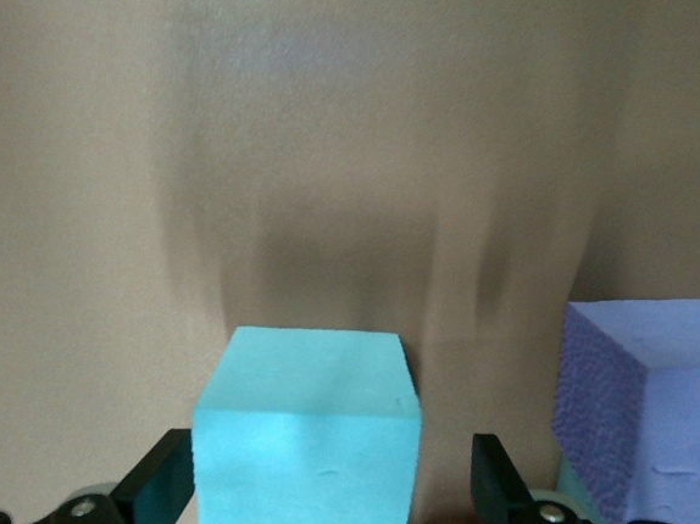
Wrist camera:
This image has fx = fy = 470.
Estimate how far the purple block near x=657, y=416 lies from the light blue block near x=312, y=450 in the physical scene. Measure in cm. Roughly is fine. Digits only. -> 9
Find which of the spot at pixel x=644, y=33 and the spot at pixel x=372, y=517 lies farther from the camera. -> spot at pixel x=644, y=33
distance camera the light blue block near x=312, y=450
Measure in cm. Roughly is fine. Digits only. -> 12
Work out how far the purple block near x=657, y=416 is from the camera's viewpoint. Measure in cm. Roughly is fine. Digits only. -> 12
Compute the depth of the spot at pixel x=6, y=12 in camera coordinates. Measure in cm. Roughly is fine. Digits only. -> 15
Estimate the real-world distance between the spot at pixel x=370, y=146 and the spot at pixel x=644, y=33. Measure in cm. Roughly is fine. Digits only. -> 10
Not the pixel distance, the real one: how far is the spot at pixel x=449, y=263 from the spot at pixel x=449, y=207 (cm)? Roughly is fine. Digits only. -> 2
